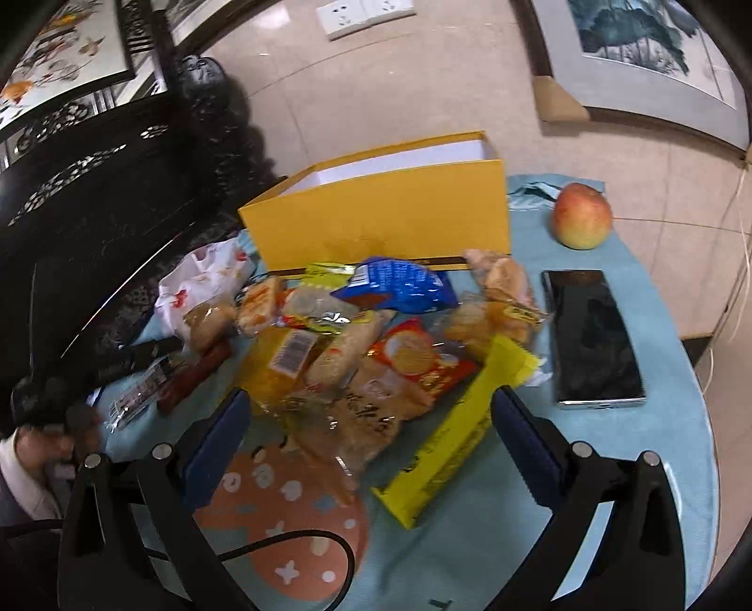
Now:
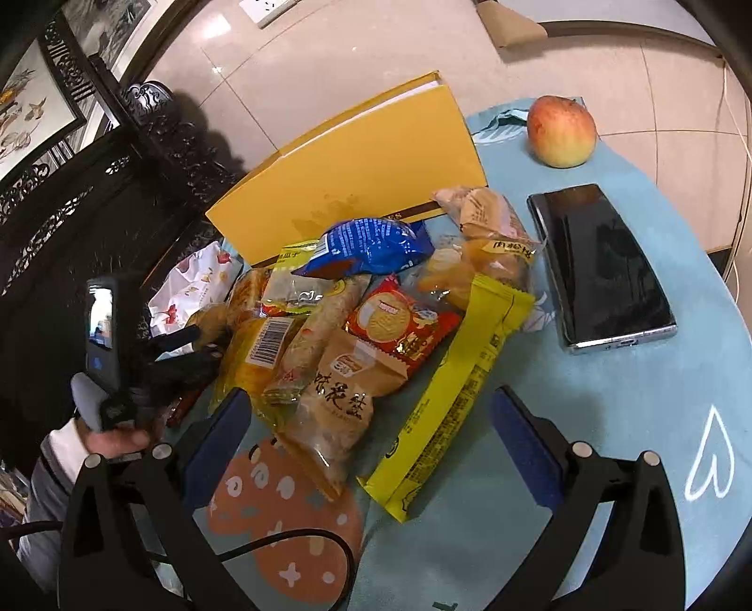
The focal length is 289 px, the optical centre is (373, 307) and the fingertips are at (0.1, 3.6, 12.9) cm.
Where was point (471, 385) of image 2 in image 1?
[484, 421]
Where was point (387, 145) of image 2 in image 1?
[435, 198]
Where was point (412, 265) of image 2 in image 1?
[435, 310]
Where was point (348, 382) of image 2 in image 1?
[381, 404]
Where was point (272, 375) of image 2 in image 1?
[294, 385]
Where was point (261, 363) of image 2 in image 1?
[284, 370]
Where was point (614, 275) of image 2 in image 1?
[595, 345]
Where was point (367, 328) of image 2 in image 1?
[394, 360]
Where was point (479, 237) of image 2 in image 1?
[500, 300]
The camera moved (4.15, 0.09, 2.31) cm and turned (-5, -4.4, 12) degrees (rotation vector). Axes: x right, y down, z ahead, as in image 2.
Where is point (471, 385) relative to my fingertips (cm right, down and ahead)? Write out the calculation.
In image 1: (484, 421)
Lens distortion: too large to triangulate
Depth ≈ 12.7 cm
Right of the camera ≈ 4.6 cm
Down from the camera ≈ 3.7 cm
From the fingertips = (right, down, depth) − fingertips = (4.6, 3.7, 12.7) − (0.1, 3.6, 12.9) = (4.5, 0.1, -0.2) cm
If I closed now, would that point be between the fingertips? maybe
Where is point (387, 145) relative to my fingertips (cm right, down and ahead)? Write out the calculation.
In image 1: (435, 198)
Lens distortion: significant, but it mostly cancels in the depth
With the camera's turn undone = (435, 198) rotated by (5, 4.4, -12) degrees = (433, 152)
Shift in x = 433 − 387 = 46 px
Pixels from centre = 433 − 373 = 60 px
Depth = (focal length × move right − pixels from centre × move ahead) ÷ shift = (289 × 4.15 − 60 × 2.31) ÷ 46 = (1199.35 − 138.6) ÷ 46 = 1060.75 ÷ 46 = 23.1 cm
Right of the camera ≈ 1.2 cm
Down from the camera ≈ -14.6 cm
From the fingertips = (right, down, depth) − fingertips = (1.2, -14.6, 23.1) − (0.1, 3.6, 12.9) = (1.1, -18.2, 10.2) cm
If I closed now, would that point be between the fingertips? no
